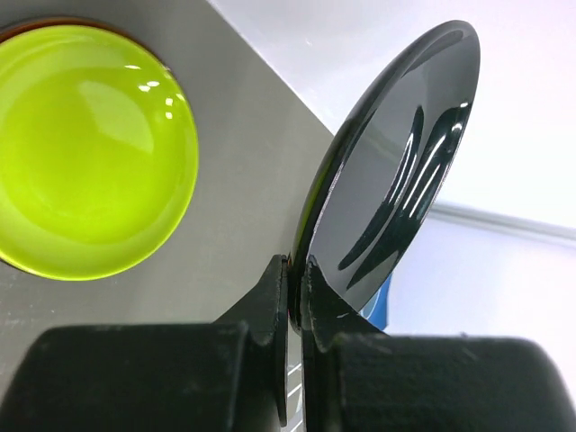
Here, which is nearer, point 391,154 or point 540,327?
point 391,154

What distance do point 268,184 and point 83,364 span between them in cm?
38.8

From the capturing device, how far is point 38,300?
222mm

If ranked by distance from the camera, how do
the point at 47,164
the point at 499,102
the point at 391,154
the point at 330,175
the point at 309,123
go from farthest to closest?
the point at 309,123, the point at 499,102, the point at 47,164, the point at 391,154, the point at 330,175

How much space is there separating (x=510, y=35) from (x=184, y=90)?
0.807 ft

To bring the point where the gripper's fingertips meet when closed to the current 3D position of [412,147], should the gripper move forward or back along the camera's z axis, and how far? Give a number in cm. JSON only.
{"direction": "forward", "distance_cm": 3.7}

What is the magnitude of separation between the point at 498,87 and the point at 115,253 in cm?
34.3

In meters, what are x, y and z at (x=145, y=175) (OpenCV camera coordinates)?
(-0.111, -0.031, 0.263)

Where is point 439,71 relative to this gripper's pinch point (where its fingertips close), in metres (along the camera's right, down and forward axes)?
(0.065, -0.084, 0.007)

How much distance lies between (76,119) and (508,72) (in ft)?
1.06

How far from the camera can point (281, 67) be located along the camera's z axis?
370 mm

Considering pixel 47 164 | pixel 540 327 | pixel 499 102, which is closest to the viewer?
pixel 47 164

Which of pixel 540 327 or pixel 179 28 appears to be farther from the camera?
pixel 540 327

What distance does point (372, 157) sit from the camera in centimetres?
16.5

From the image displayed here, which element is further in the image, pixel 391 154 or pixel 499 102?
pixel 499 102

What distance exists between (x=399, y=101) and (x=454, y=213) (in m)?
0.74

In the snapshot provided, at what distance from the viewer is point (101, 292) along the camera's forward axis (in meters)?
0.26

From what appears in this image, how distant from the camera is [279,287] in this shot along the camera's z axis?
103 mm

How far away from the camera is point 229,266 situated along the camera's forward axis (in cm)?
38.4

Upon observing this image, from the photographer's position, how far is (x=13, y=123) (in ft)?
0.62

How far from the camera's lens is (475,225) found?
0.80 metres

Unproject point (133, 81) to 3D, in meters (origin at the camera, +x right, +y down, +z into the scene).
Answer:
(-0.108, -0.092, 0.238)

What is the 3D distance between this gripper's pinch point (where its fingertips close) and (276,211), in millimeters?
298

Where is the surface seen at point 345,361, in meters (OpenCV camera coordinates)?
(0.005, 0.013, 0.032)

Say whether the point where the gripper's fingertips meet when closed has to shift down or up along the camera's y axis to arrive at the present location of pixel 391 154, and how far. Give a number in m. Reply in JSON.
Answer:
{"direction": "up", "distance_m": 0.050}

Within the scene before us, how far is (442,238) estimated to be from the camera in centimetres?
83.3

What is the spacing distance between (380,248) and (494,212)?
682 mm
